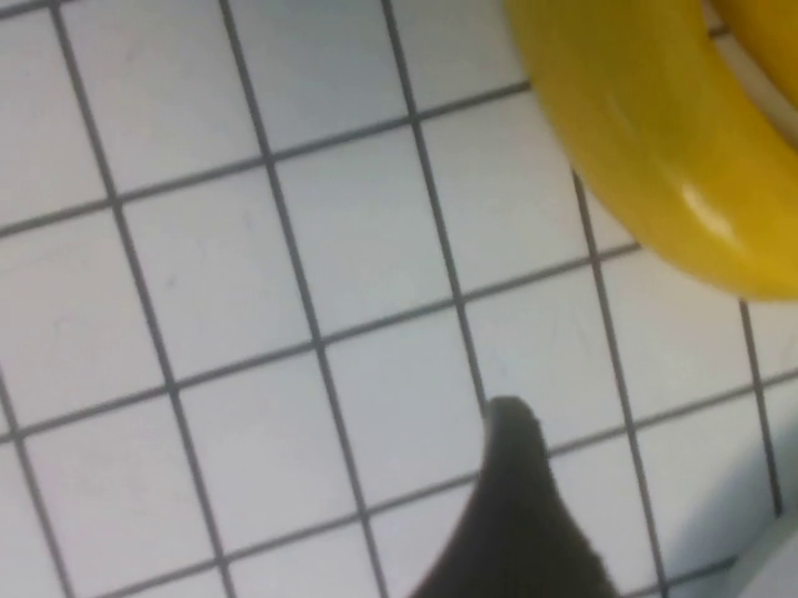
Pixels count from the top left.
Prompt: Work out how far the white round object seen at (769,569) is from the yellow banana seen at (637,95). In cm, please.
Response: 15.1 centimeters

